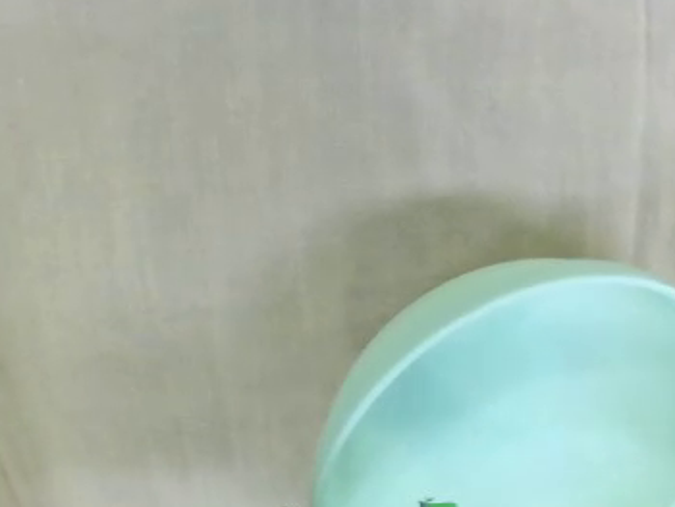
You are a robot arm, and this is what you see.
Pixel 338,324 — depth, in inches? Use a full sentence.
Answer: The distance from the camera to pixel 338,324 is 7.2 in.
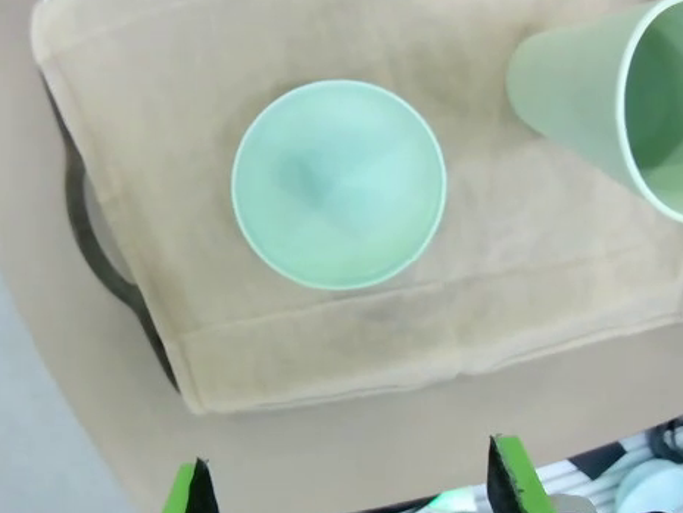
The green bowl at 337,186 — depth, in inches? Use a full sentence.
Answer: The distance from the camera to the green bowl at 337,186 is 12.2 in.
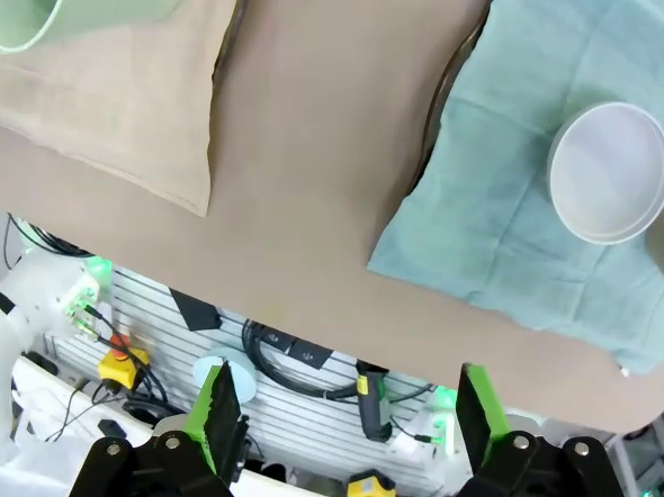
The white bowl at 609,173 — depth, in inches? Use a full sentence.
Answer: The distance from the camera to the white bowl at 609,173 is 10.9 in.
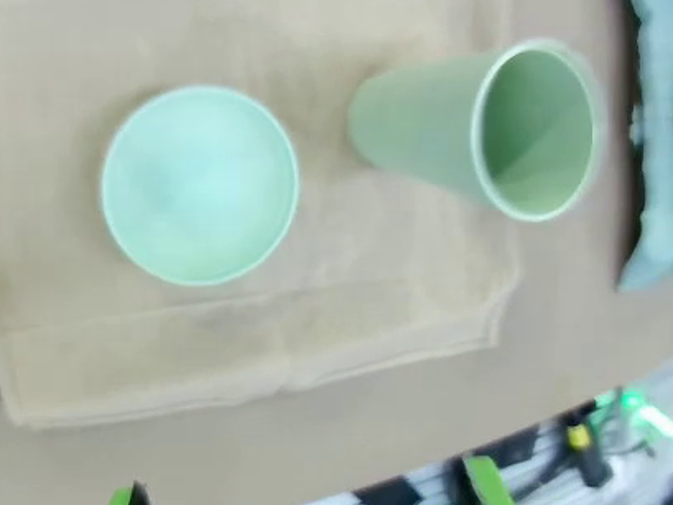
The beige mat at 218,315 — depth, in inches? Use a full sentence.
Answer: The distance from the camera to the beige mat at 218,315 is 16.4 in.
